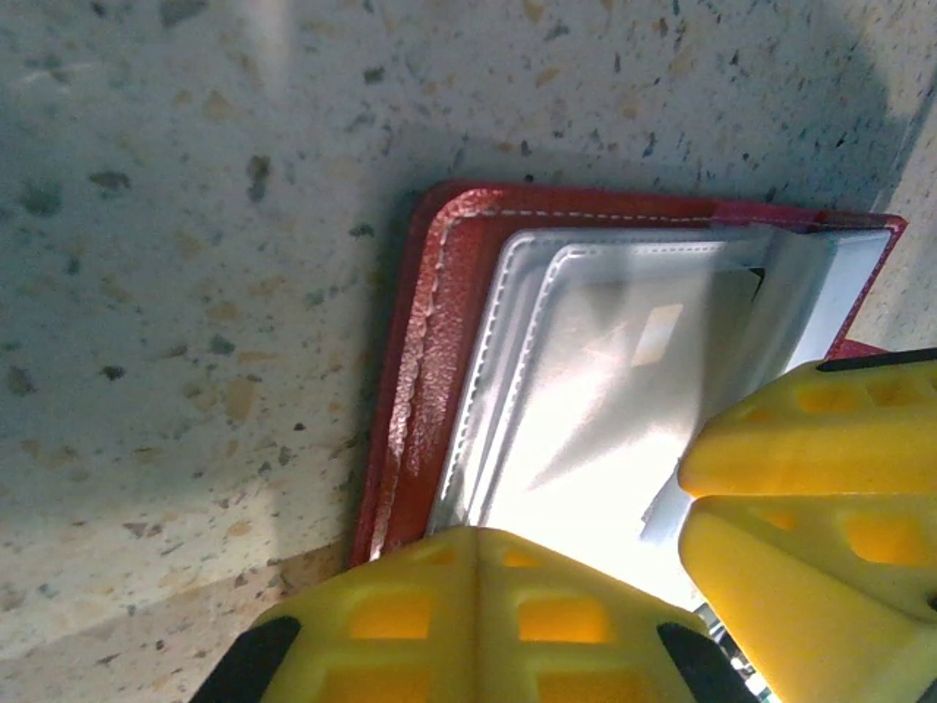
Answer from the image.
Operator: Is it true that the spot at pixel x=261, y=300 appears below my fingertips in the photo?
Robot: no
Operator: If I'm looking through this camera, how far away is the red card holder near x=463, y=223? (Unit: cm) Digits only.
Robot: 6.5
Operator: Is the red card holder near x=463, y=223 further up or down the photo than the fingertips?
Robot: up
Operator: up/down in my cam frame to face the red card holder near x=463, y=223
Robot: up
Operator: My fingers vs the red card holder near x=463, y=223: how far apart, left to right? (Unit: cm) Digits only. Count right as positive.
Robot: -0.2
